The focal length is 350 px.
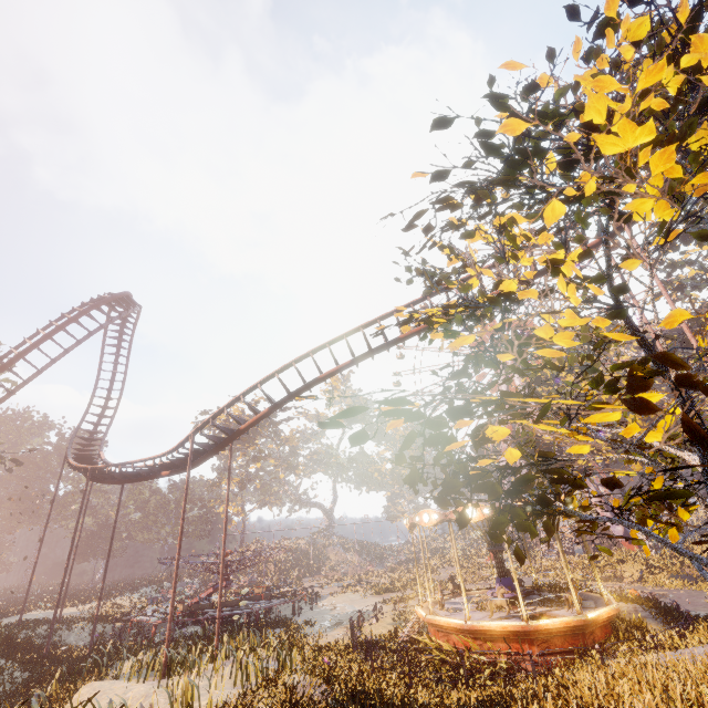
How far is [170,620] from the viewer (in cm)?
1419

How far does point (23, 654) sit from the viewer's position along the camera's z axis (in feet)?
57.5

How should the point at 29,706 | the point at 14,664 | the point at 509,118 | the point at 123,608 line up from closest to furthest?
the point at 509,118 → the point at 29,706 → the point at 14,664 → the point at 123,608

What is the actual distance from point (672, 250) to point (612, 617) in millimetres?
34382

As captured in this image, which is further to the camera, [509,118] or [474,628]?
[474,628]

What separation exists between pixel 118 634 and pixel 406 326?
2865 cm

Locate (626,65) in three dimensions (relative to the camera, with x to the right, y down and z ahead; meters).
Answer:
(2.69, -2.84, 3.49)

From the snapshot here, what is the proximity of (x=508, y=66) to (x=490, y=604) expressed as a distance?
1595cm

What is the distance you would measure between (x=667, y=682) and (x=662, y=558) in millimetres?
28864

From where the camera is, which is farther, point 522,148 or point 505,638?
point 505,638

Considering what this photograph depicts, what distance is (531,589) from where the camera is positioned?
17625 mm

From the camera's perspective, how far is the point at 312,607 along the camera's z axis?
25328mm

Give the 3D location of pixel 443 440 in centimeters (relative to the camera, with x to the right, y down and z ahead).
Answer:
(70, 68, 277)

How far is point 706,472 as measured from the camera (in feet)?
9.43

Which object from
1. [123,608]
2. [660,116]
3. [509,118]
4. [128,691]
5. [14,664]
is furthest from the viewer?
[123,608]

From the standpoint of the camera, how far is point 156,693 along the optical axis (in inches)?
405

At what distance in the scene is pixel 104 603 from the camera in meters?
32.5

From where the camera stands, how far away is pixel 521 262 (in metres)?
4.08

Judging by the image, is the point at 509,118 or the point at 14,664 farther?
the point at 14,664

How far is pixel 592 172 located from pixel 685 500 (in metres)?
3.92

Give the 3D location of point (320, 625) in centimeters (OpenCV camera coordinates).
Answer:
(-196, 1578, 2056)

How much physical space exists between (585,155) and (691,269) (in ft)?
142

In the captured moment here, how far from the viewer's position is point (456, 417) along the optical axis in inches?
79.4
